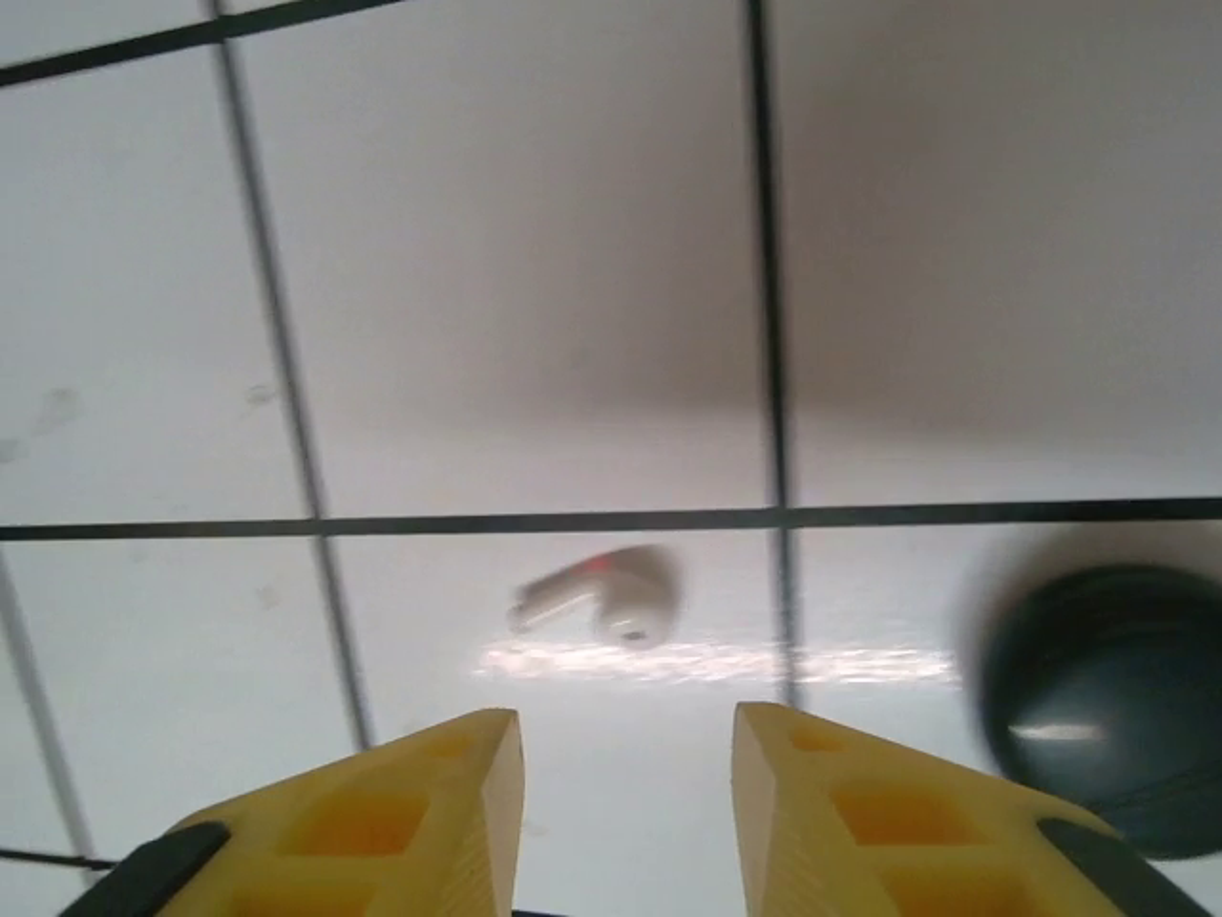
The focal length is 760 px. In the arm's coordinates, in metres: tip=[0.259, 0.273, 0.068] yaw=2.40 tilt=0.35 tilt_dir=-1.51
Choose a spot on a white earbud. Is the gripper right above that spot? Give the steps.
White earbud: pixel (602, 593)
Going straight down, the gripper lands at: (699, 577)
Offset right in the image ≈ -0.019 m
Offset up in the image ≈ -0.004 m
Image right, in the arm's axes = (cos(yaw), sin(yaw)) = (cos(2.40), sin(2.40)) = (-0.737, 0.675)
Image up, in the arm's axes = (-sin(yaw), cos(yaw)) = (-0.675, -0.737)
Move = offset right * image right + offset up * image up = -0.019 * (-0.737, 0.675) + (-0.004) * (-0.675, -0.737) = (0.017, -0.010) m
Target = tip + move = (0.259, 0.273) + (0.017, -0.010) = (0.276, 0.263) m
Length of the move = sqrt(0.017^2 + (-0.010)^2) = 0.01972 m
Lined up (within 0.02 m)? 0.01972 < 0.02, so yes
